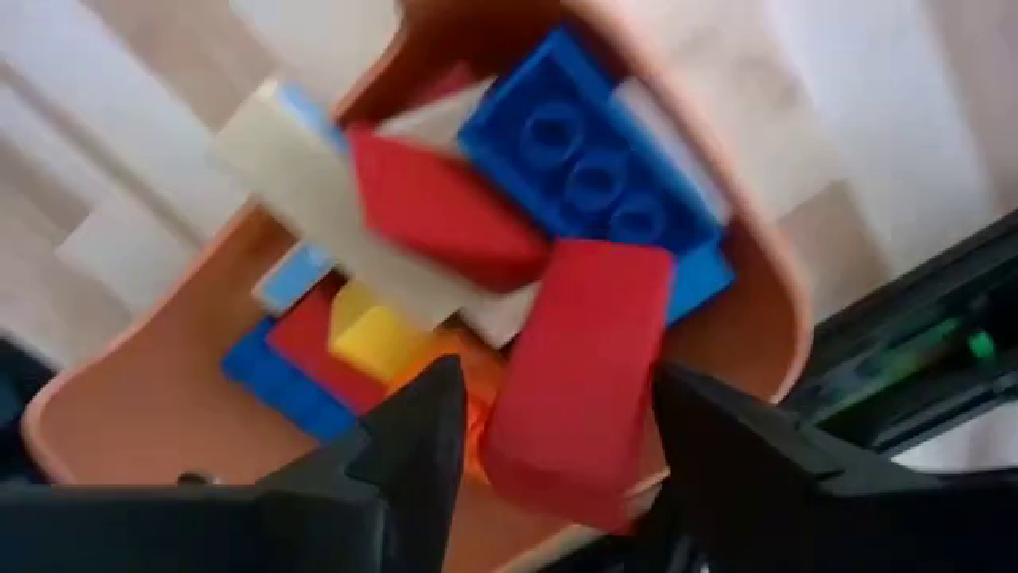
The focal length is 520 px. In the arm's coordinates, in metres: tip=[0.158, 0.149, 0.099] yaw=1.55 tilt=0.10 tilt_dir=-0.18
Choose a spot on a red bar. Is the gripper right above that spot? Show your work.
Red bar: at (576, 374)
Spot straight below the gripper: (567, 376)
Offset right in the picture: about 0.002 m
Offset up in the picture: about 0.002 m
Picture right, in the arm's axes = (cos(yaw), sin(yaw)) = (cos(1.55), sin(1.55)) = (0.021, 1.000)
Picture up, in the arm's axes = (-sin(yaw), cos(yaw)) = (-1.000, 0.021)
Move = offset right * picture right + offset up * picture up = 0.002 * (0.021, 1.000) + 0.002 * (-1.000, 0.021) = (-0.002, 0.002) m
Goal = tip + move = (0.158, 0.149) + (-0.002, 0.002) = (0.156, 0.151) m
Length of the move = sqrt((-0.002)^2 + 0.002^2) = 0.003 m
Lined up (within 0.02 m)? 0.003 < 0.02, so yes
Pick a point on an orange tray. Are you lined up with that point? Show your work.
Orange tray: at (748, 279)
Spot straight below the gripper: (567, 376)
Offset right in the picture: about 0.057 m
Offset up in the picture: about 0.000 m
Picture right, in the arm's axes = (cos(yaw), sin(yaw)) = (cos(1.55), sin(1.55)) = (0.021, 1.000)
Picture up, in the arm's axes = (-sin(yaw), cos(yaw)) = (-1.000, 0.021)
Move = offset right * picture right + offset up * picture up = 0.057 * (0.021, 1.000) + 0.000 * (-1.000, 0.021) = (0.001, 0.057) m
Goal = tip + move = (0.158, 0.149) + (0.001, 0.057) = (0.159, 0.206) m
Length of the move = sqrt(0.001^2 + 0.057^2) = 0.057 m
Lined up (within 0.02 m)? 0.057 >= 0.02, so no
